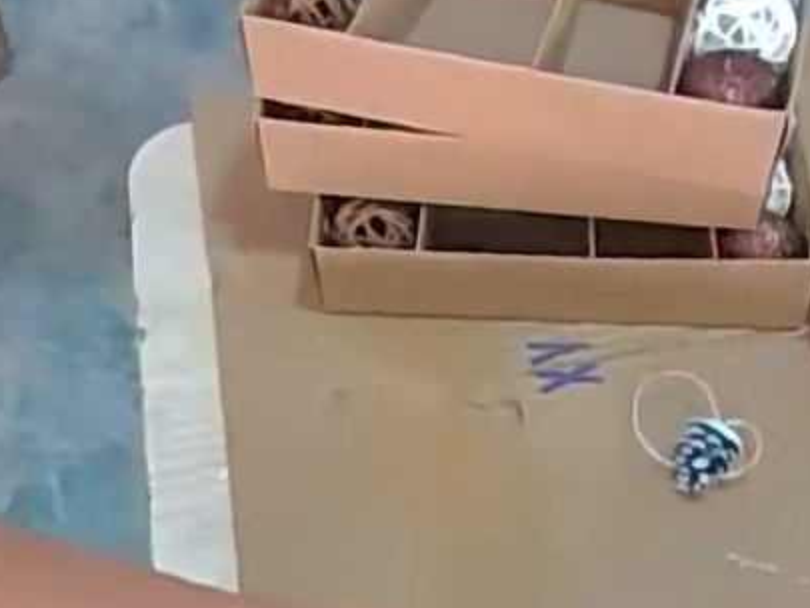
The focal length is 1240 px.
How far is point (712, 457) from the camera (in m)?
0.458
